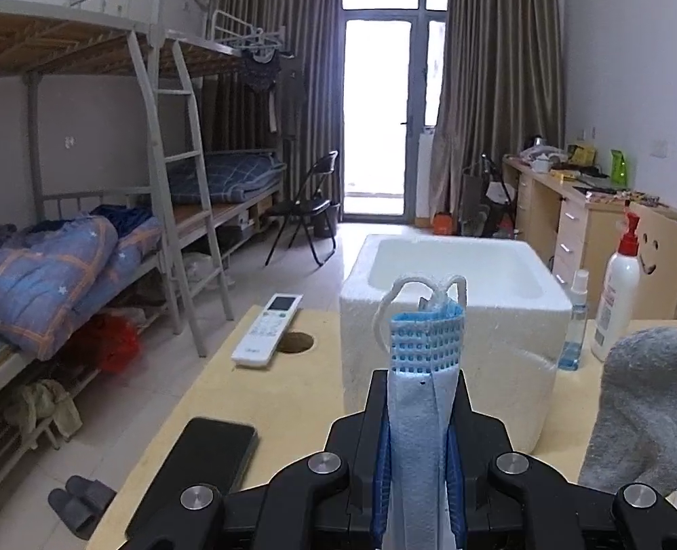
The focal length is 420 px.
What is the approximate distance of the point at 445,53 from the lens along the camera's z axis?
10.397ft

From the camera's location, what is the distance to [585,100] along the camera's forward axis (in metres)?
2.595

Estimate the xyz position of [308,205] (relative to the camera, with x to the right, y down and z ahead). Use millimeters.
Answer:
(-224, -499, 2987)

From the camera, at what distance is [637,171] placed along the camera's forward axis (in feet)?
6.197

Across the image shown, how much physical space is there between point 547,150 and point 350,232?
180.1cm

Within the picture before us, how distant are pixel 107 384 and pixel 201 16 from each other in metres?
3.486

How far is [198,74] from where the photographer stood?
10.382ft

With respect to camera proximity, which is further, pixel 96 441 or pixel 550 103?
pixel 550 103

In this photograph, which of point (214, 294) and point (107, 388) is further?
point (214, 294)

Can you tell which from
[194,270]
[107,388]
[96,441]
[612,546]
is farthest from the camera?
[194,270]

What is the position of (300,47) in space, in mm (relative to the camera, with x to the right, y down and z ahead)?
(-417, -2012, 3340)

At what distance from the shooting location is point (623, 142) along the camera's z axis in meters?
2.050

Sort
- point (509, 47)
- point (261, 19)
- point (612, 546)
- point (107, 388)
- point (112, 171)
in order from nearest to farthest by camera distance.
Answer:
point (612, 546)
point (107, 388)
point (112, 171)
point (509, 47)
point (261, 19)

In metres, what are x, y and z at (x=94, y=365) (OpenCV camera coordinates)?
(-1.072, 0.379, 1.555)

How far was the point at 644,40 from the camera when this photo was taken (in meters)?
1.624

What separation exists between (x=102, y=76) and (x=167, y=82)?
906 mm

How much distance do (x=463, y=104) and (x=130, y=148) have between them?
2.761 meters

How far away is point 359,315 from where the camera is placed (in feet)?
0.998

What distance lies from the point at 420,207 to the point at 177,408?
11.865ft

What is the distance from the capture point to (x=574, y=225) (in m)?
1.675

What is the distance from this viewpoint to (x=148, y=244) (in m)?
1.730

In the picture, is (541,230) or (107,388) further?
(541,230)

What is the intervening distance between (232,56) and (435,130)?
6.195 feet
